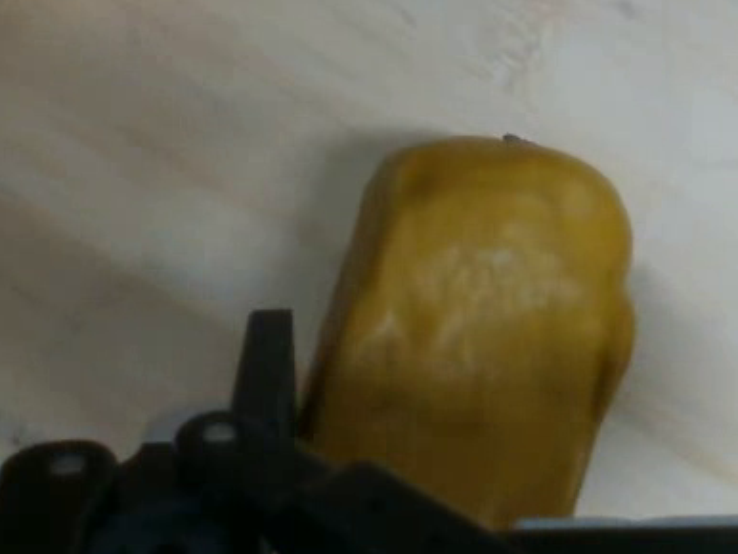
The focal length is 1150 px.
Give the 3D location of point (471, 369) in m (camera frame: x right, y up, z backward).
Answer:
(0.017, -0.015, -0.191)

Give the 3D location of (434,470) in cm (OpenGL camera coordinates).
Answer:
(1.1, -3.1, -18.8)

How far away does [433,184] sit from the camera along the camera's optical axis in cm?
19.8

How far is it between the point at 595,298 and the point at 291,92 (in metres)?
0.082

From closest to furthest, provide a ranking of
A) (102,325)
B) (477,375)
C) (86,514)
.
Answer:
(86,514)
(477,375)
(102,325)

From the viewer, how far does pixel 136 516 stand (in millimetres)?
130

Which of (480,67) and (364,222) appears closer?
(364,222)

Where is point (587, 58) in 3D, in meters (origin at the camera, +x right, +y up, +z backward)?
(0.047, 0.047, -0.246)

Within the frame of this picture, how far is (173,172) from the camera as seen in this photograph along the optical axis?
237mm

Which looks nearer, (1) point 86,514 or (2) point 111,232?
(1) point 86,514

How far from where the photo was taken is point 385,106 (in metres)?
0.242

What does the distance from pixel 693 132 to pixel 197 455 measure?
0.503 ft

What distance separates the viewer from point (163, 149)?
23.7cm

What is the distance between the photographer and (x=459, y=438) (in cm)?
18.9

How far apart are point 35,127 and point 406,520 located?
153 millimetres

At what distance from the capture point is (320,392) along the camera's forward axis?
0.192 meters

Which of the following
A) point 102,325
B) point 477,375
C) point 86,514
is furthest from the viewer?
point 102,325

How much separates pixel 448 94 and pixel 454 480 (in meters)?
0.090

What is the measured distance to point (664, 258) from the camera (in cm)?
24.5

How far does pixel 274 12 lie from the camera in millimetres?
240

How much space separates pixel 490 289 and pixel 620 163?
0.068 meters

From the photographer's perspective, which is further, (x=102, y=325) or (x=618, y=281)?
(x=102, y=325)

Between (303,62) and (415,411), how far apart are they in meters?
0.087
